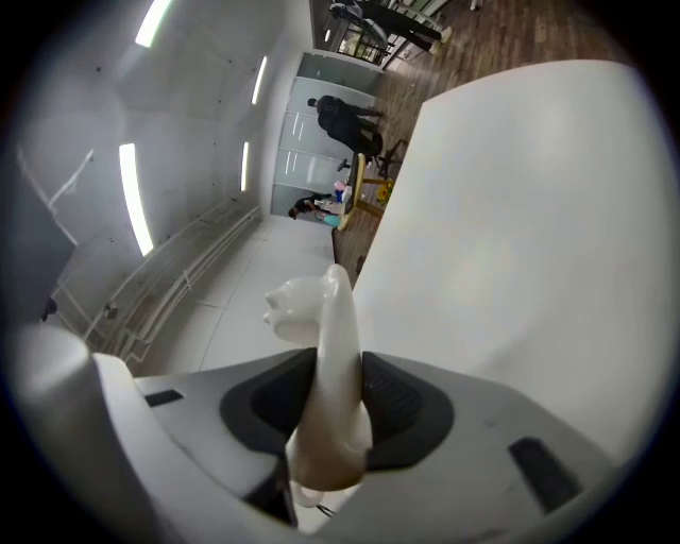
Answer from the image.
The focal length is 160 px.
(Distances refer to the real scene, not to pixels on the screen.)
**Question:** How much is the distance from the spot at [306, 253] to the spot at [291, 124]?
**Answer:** The distance from the spot at [306, 253] to the spot at [291, 124] is 3.77 m.

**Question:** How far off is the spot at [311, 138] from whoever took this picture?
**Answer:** The depth at the spot at [311, 138] is 3.80 m.

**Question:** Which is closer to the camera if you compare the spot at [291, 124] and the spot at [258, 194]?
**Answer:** From the camera's viewpoint, the closer of the spot at [291, 124] and the spot at [258, 194] is the spot at [291, 124].

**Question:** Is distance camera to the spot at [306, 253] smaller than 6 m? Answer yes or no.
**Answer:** yes

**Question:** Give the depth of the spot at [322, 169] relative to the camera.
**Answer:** In camera coordinates, the spot at [322, 169] has a depth of 4.38 m.

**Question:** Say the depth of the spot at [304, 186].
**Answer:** Relative to the camera, the spot at [304, 186] sits at a depth of 4.65 m.

